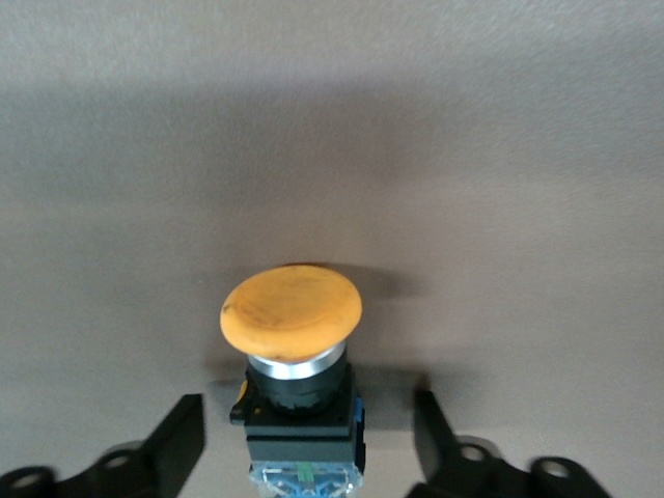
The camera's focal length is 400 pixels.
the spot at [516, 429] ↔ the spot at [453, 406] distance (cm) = 2.6
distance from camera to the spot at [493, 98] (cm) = 10.4
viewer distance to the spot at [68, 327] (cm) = 14.5
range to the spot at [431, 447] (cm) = 12.4
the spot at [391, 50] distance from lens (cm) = 10.1
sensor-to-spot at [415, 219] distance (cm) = 11.9
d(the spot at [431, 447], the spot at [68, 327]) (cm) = 13.2
